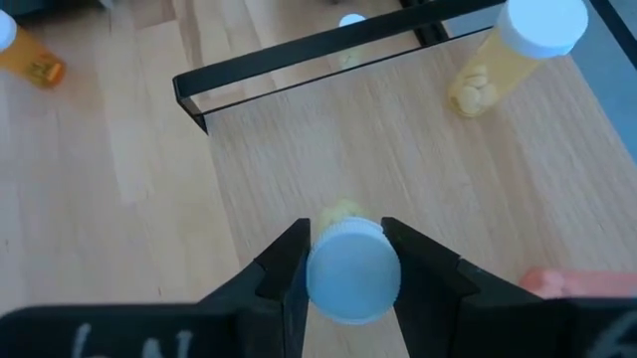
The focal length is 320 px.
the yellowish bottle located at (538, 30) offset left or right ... right 6.5 cm
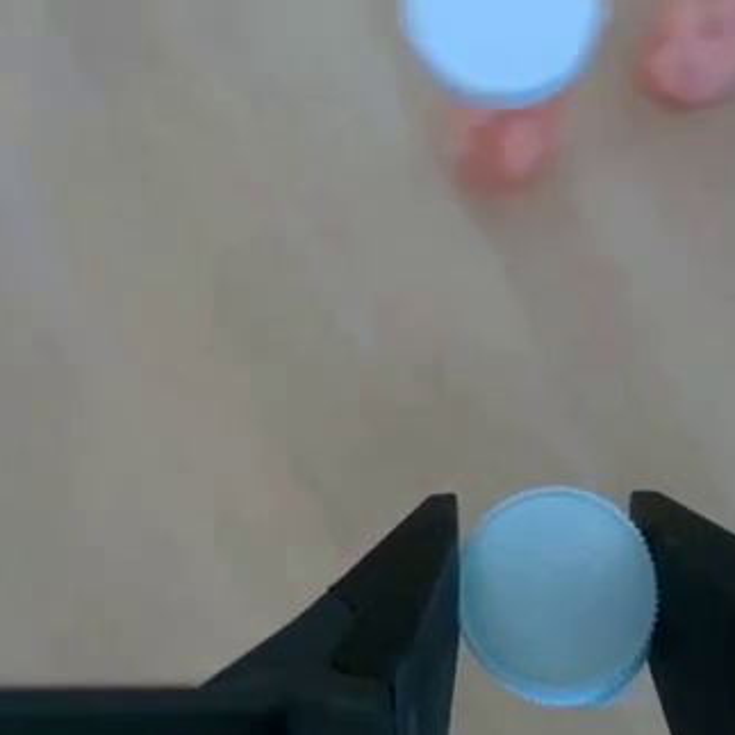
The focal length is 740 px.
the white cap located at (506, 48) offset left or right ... left 0.4 cm
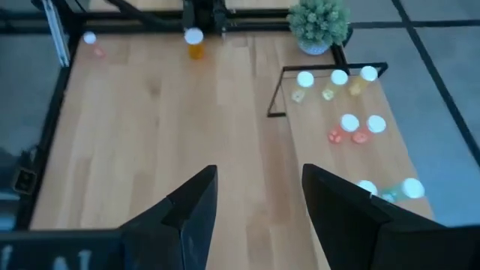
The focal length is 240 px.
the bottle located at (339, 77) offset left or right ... right 15.7 cm
